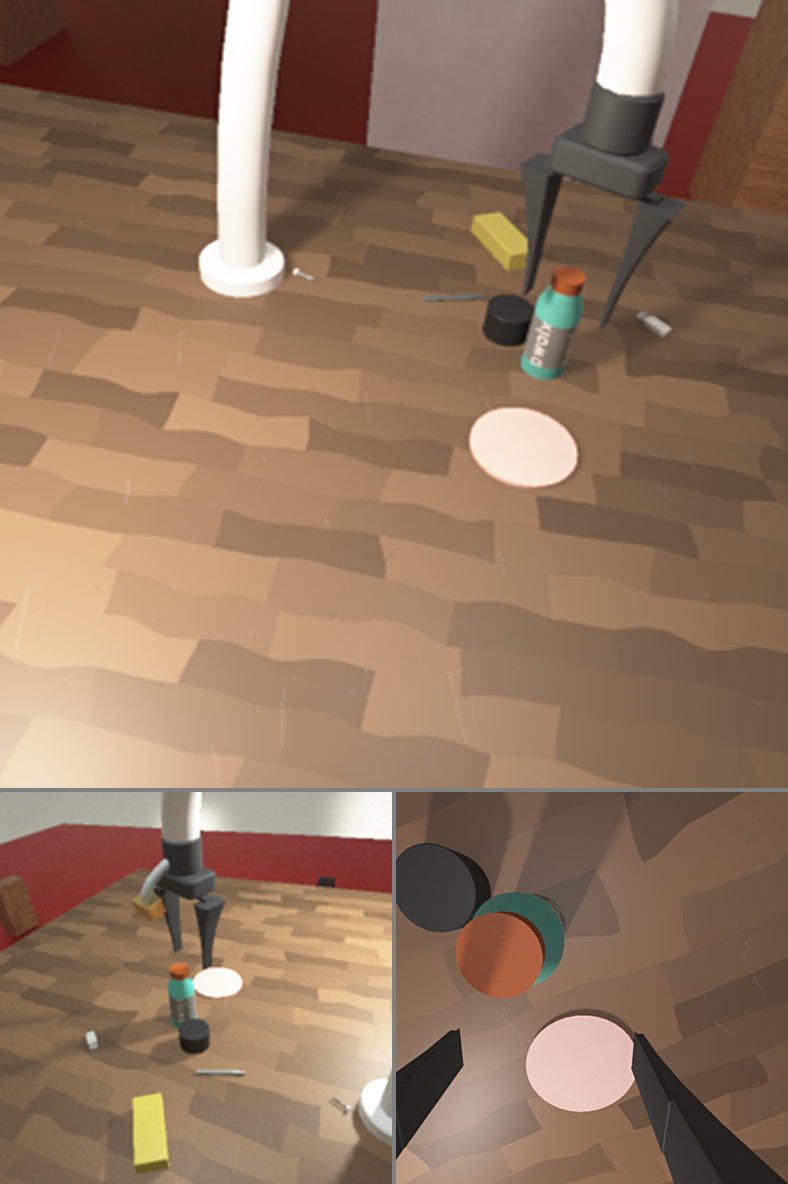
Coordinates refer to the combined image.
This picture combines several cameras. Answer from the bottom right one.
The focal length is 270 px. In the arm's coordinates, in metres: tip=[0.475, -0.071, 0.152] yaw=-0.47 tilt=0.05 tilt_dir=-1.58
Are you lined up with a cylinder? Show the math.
Cylinder: at (438, 887)
Going straight down, the gripper lands at: (556, 978)
Gap right in the picture: about -0.068 m
Gap up in the picture: about 0.065 m
Picture right, in the arm's axes = (cos(yaw), sin(yaw)) = (cos(-0.47), sin(-0.47)) = (0.892, -0.453)
Picture up, in the arm's axes = (-sin(yaw), cos(yaw)) = (0.453, 0.892)
Move = gap right * picture right + gap up * picture up = -0.068 * (0.892, -0.453) + 0.065 * (0.453, 0.892) = (-0.031, 0.089) m
Target = tip + move = (0.475, -0.071) + (-0.031, 0.089) = (0.444, 0.018) m
Length of the move = sqrt((-0.031)^2 + 0.089^2) = 0.094 m
Lined up (within 0.02 m)? 0.094 >= 0.02, so no
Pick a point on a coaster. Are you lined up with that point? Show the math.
Coaster: at (581, 1062)
Going straight down, the gripper lands at: (556, 978)
Gap right in the picture: about 0.021 m
Gap up in the picture: about -0.074 m
Picture right, in the arm's axes = (cos(yaw), sin(yaw)) = (cos(-0.47), sin(-0.47)) = (0.892, -0.453)
Picture up, in the arm's axes = (-sin(yaw), cos(yaw)) = (0.453, 0.892)
Move = gap right * picture right + gap up * picture up = 0.021 * (0.892, -0.453) + (-0.074) * (0.453, 0.892) = (-0.015, -0.076) m
Target = tip + move = (0.475, -0.071) + (-0.015, -0.076) = (0.460, -0.147) m
Length of the move = sqrt((-0.015)^2 + (-0.076)^2) = 0.077 m
Lined up (within 0.02 m)? 0.077 >= 0.02, so no
